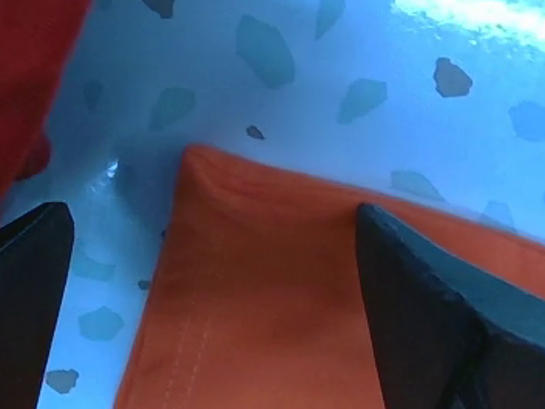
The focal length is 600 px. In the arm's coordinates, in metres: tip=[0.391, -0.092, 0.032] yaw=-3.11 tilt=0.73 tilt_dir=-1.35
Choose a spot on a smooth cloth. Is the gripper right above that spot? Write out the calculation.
Smooth cloth: at (250, 383)
Going straight down, the gripper lands at: (224, 198)
Offset right in the image ≈ 0.007 m
Offset up in the image ≈ -0.055 m
Image right, in the arm's axes = (cos(yaw), sin(yaw)) = (cos(-3.11), sin(-3.11)) = (-1.000, -0.032)
Image up, in the arm's axes = (-sin(yaw), cos(yaw)) = (0.032, -1.000)
Move = offset right · image right + offset up · image up = 0.007 · (-1.000, -0.032) + (-0.055) · (0.032, -1.000) = (-0.009, 0.055) m
Target = tip + move = (0.391, -0.092) + (-0.009, 0.055) = (0.382, -0.037) m
Length of the move = √((-0.009)² + 0.055²) = 0.056 m
Lined up (within 0.02 m)? 0.056 ≥ 0.02, so no
